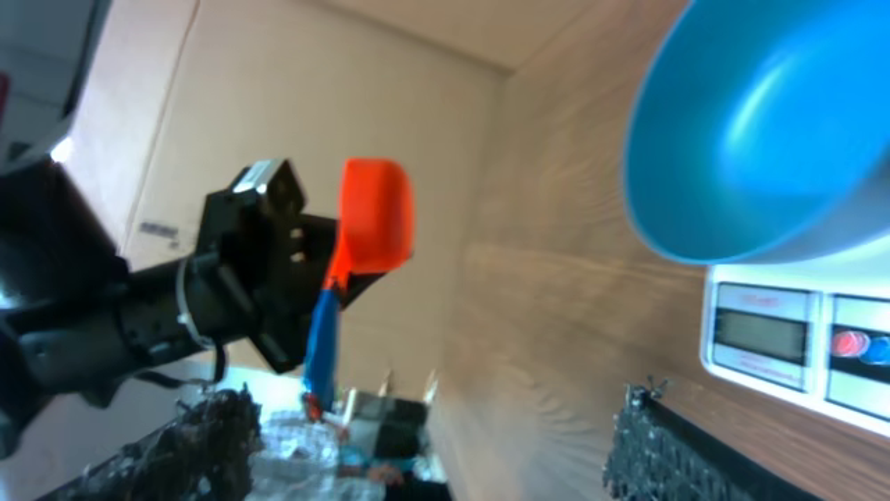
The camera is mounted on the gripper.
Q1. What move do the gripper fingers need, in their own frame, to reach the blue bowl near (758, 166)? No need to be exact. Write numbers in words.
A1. right: nineteen centimetres, up: zero centimetres, forward: twenty centimetres

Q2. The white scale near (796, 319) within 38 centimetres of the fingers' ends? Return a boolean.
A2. true

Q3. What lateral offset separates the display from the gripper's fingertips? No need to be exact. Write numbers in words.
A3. right: nineteen centimetres

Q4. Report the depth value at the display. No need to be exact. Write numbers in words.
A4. twenty-six centimetres

